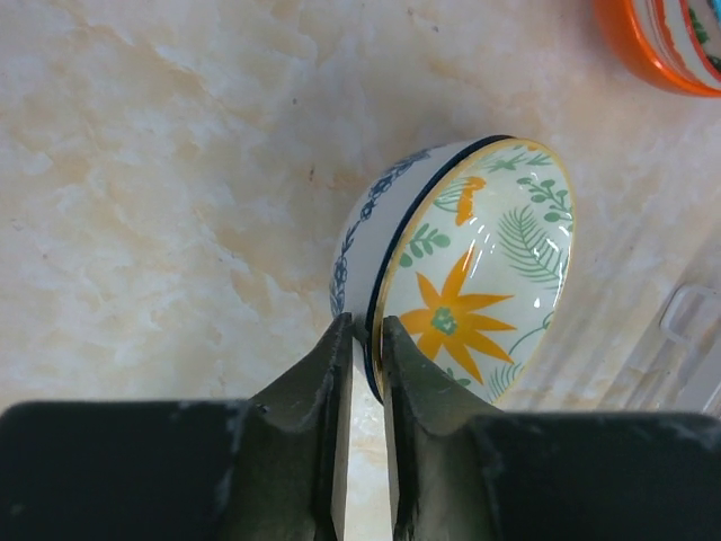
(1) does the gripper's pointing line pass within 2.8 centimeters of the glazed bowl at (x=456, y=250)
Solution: No
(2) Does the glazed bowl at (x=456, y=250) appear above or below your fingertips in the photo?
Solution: Above
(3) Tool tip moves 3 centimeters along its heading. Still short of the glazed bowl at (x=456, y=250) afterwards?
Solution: Yes
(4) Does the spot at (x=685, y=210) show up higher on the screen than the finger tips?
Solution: Yes
